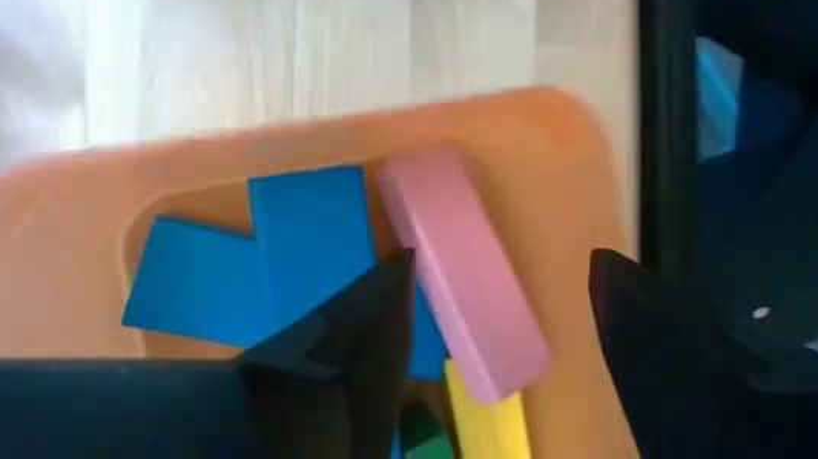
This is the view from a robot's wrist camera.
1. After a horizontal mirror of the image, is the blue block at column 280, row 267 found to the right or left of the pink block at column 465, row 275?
right
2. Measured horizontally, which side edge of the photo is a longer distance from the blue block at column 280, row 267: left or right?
right
